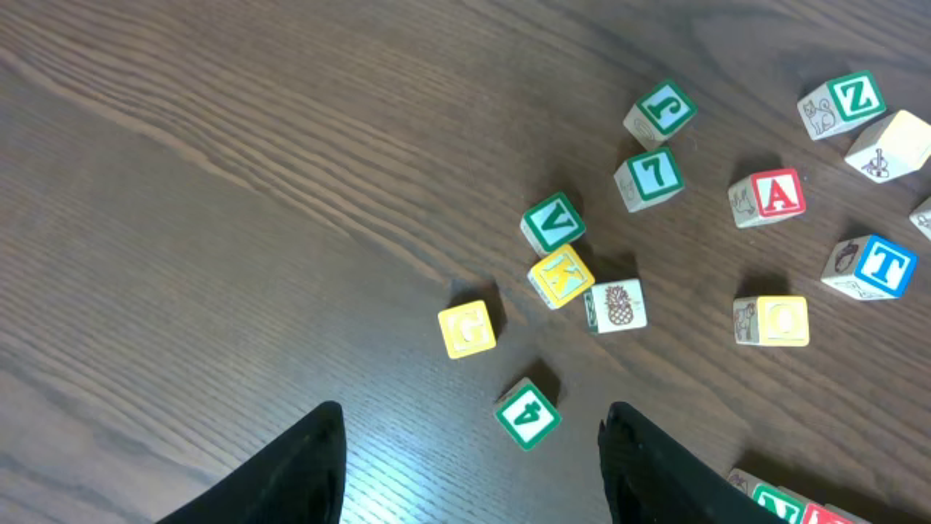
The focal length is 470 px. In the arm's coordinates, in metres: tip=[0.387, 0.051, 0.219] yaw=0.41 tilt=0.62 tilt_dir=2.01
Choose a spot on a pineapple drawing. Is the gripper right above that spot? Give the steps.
Pineapple drawing: at (616, 297)
Going straight down, the gripper lands at: (473, 366)
Error right in the picture ~ 0.088 m
Error up in the picture ~ 0.044 m
Picture right, in the arm's axes = (cos(yaw), sin(yaw)) = (cos(0.41), sin(0.41)) = (0.917, 0.399)
Picture up, in the arm's axes = (-sin(yaw), cos(yaw)) = (-0.399, 0.917)
Move = error right * picture right + error up * picture up = 0.088 * (0.917, 0.399) + 0.044 * (-0.399, 0.917) = (0.063, 0.075) m
New position = tip + move = (0.387, 0.051) + (0.063, 0.075) = (0.450, 0.126) m
Distance to move = sqrt(0.063**2 + 0.075**2) = 0.098 m
Lined up (within 0.02 m)? 0.098 >= 0.02, so no
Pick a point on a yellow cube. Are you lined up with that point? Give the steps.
Yellow cube: at (467, 328)
Going straight down, the gripper lands at: (473, 366)
Error right in the picture ~ -0.004 m
Error up in the picture ~ 0.024 m
Picture right, in the arm's axes = (cos(yaw), sin(yaw)) = (cos(0.41), sin(0.41)) = (0.917, 0.399)
Picture up, in the arm's axes = (-sin(yaw), cos(yaw)) = (-0.399, 0.917)
Move = error right * picture right + error up * picture up = -0.004 * (0.917, 0.399) + 0.024 * (-0.399, 0.917) = (-0.013, 0.020) m
New position = tip + move = (0.387, 0.051) + (-0.013, 0.020) = (0.374, 0.071) m
Distance to move = sqrt((-0.013)**2 + 0.020**2) = 0.024 m
Lined up (within 0.02 m)? 0.024 >= 0.02, so no
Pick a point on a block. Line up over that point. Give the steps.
Block: at (845, 102)
Going straight down, the gripper lands at: (473, 366)
Error right in the picture ~ 0.239 m
Error up in the picture ~ 0.170 m
Picture right, in the arm's axes = (cos(yaw), sin(yaw)) = (cos(0.41), sin(0.41)) = (0.917, 0.399)
Picture up, in the arm's axes = (-sin(yaw), cos(yaw)) = (-0.399, 0.917)
Move = error right * picture right + error up * picture up = 0.239 * (0.917, 0.399) + 0.170 * (-0.399, 0.917) = (0.151, 0.251) m
New position = tip + move = (0.387, 0.051) + (0.151, 0.251) = (0.538, 0.302) m
Distance to move = sqrt(0.151**2 + 0.251**2) = 0.293 m
Already lined up (within 0.02 m)? 0.293 >= 0.02, so no
